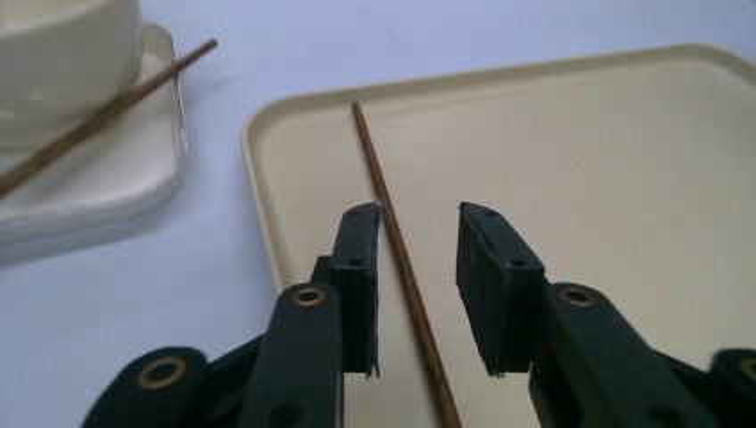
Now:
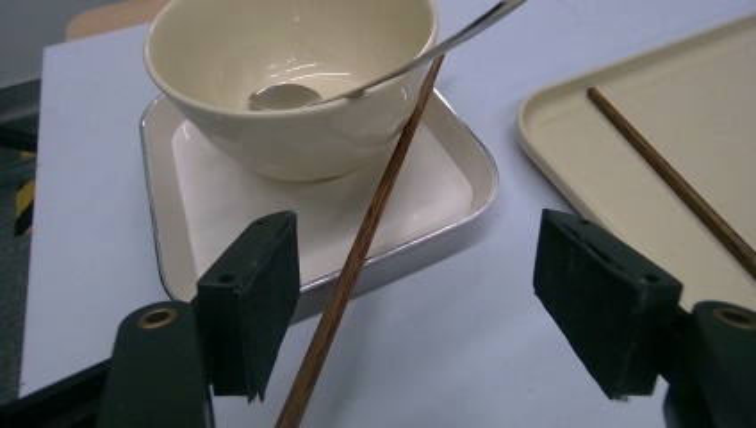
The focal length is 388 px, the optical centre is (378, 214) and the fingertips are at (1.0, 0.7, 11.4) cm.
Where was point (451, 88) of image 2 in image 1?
[220, 87]
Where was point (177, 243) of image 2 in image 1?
out of view
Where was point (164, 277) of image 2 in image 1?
out of view
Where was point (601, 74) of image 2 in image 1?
[370, 91]
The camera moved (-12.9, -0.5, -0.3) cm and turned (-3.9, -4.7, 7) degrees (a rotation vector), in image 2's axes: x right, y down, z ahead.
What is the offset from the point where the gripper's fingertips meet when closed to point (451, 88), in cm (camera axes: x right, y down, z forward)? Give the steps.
In image 1: (220, 87)
Lens distortion: small
Without the rotation = (220, 87) rotated by (3.9, 4.7, -7) degrees = (237, 80)
Disparity in x = 237 - 451 = -214 px
Pixels from centre = 237 - 378 = -141 px
Depth = (focal length · move right - pixels from centre · move ahead) / disparity = (388 · (-12.9) - (-141) · (-0.3)) / (-214) = (-5005.2 - 42.3) / (-214) = -5047.5 / (-214) = 23.6 cm
Right of the camera = (x - centre x) · depth / focal length = (451 - 378) · 23.6 / 388 = 4.4 cm
Down from the camera = (y - centre y) · depth / focal length = (88 - 214) · 23.6 / 388 = -7.7 cm
From the fingertips = (right, down, depth) - fingertips = (4.4, -7.7, 23.6) - (1.0, 0.7, 11.4) = (3.4, -8.4, 12.2) cm
Between the fingers? no
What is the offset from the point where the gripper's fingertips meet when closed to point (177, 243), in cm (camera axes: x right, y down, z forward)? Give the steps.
In image 1: out of view, so can't triangulate
Depth by eye ≈ 17.1 cm
Right of the camera = (x - centre x) · depth / focal length = (177 - 378) · 17.1 / 388 = -8.9 cm
Down from the camera = (y - centre y) · depth / focal length = (243 - 214) · 17.1 / 388 = 1.3 cm
From the fingertips = (right, down, depth) - fingertips = (-8.9, 1.3, 17.1) - (1.0, 0.7, 11.4) = (-9.9, 0.6, 5.7) cm
Between the fingers? no
